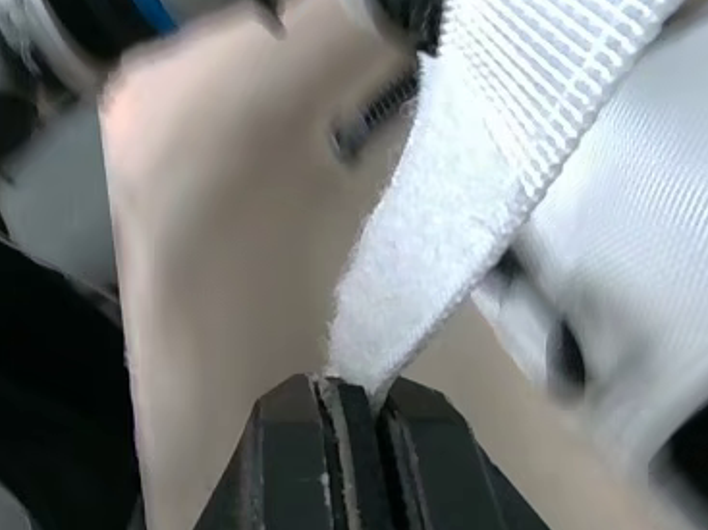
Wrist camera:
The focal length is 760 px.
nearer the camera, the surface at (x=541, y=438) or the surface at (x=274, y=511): the surface at (x=274, y=511)
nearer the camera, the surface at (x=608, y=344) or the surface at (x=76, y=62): the surface at (x=608, y=344)
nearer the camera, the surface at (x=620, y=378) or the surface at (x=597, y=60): the surface at (x=597, y=60)
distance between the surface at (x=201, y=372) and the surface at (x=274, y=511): 175mm
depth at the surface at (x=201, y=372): 232mm
